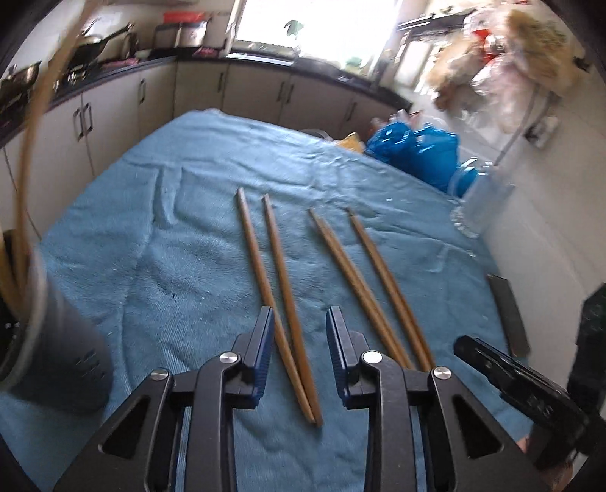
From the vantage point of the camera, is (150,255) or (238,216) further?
(238,216)

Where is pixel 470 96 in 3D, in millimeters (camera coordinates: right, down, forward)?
(631, -583, 541)

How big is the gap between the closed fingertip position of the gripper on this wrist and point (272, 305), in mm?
54

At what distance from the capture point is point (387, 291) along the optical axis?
0.738 feet

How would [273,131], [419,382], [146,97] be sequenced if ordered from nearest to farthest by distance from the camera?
[419,382], [273,131], [146,97]

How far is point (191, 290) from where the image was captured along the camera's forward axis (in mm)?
168

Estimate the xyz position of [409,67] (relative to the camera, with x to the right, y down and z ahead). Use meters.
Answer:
(0.689, -1.180, 1.003)

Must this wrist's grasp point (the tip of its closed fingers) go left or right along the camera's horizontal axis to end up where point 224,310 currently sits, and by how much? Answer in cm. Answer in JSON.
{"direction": "left", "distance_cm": 5.8}

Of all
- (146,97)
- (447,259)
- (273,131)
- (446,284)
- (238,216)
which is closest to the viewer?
(238,216)

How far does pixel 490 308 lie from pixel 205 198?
42.7cm

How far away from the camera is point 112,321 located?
12.6 centimetres

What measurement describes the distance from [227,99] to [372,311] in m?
1.42

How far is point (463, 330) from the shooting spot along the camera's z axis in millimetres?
223

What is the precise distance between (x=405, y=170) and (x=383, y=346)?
625 mm

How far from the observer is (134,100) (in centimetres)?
73.0

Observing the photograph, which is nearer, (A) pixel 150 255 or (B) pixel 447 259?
(A) pixel 150 255

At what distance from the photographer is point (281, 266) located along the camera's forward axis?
20.5cm

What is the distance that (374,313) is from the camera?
19.9 cm

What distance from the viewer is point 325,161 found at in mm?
372

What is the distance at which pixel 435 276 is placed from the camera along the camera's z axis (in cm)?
26.8

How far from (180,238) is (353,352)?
0.18m

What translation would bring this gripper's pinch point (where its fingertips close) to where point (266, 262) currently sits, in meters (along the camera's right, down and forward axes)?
(-0.031, -0.027, 0.076)

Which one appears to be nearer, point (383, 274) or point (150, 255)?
point (150, 255)

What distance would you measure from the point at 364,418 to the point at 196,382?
13.9cm

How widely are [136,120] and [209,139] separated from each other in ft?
3.33

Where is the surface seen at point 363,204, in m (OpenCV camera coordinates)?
(0.088, -0.068, 0.317)

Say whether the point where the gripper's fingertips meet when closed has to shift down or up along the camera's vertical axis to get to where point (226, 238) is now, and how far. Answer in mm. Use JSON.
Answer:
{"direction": "up", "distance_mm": 48}
